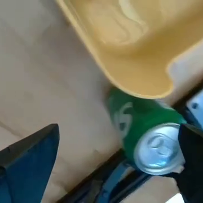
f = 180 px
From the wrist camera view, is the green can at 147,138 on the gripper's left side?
no

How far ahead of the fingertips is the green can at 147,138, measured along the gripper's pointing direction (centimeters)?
4.6

